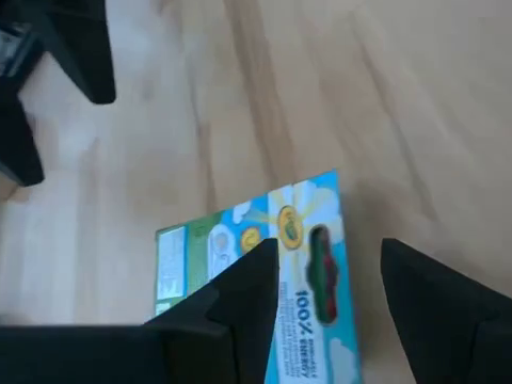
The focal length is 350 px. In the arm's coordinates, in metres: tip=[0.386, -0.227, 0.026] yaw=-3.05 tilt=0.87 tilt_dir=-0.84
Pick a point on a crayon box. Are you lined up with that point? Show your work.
Crayon box: pixel (298, 268)
Where the gripper would land if lowered vertically: (339, 257)
Error right in the image ≈ -0.016 m
Error up in the image ≈ -0.003 m
Image right, in the arm's axes = (cos(yaw), sin(yaw)) = (cos(-3.05), sin(-3.05)) = (-0.996, -0.091)
Image up, in the arm's axes = (-sin(yaw), cos(yaw)) = (0.091, -0.996)
Move = error right · image right + error up · image up = -0.016 · (-0.996, -0.091) + (-0.003) · (0.091, -0.996) = (0.016, 0.004) m
Goal = tip + move = (0.386, -0.227) + (0.016, 0.004) = (0.402, -0.223) m
Distance to move = √(0.016² + 0.004²) = 0.016 m
Lined up (within 0.02 m)? 0.016 < 0.02, so yes
